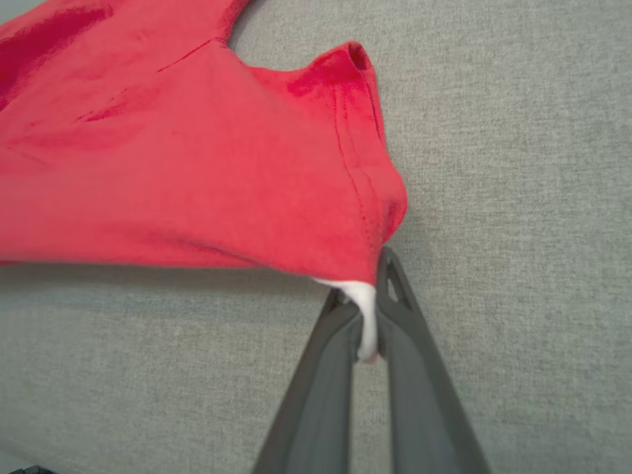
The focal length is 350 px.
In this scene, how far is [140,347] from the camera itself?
0.170 meters

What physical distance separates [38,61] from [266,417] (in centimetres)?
31.2

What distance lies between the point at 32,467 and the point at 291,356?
0.149 meters

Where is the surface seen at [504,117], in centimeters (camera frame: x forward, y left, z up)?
(13.8, -8.0, 5.1)

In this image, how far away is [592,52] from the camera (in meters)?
0.135

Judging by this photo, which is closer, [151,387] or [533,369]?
[533,369]

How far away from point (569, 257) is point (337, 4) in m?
0.184

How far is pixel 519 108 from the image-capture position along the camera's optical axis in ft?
0.450

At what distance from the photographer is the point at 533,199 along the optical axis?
0.124m

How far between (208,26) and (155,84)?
0.162 ft

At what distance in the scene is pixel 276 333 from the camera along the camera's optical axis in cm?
14.6

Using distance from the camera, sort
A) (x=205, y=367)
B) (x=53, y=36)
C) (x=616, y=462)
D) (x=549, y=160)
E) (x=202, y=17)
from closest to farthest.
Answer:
(x=616, y=462), (x=549, y=160), (x=205, y=367), (x=202, y=17), (x=53, y=36)

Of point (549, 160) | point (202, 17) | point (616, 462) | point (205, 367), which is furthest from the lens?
point (202, 17)

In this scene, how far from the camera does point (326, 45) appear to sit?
187 millimetres

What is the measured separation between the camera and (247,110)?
0.540ft

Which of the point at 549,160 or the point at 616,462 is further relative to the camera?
the point at 549,160

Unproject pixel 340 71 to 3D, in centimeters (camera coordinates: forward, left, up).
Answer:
(16.3, -1.2, 7.9)

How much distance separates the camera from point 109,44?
25.2 centimetres

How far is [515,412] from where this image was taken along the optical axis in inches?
4.28

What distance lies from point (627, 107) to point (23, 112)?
0.353m

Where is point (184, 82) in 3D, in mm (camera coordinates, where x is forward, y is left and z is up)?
(202, 74, 87)

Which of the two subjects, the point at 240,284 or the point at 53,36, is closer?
the point at 240,284

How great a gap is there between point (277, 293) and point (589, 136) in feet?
0.467
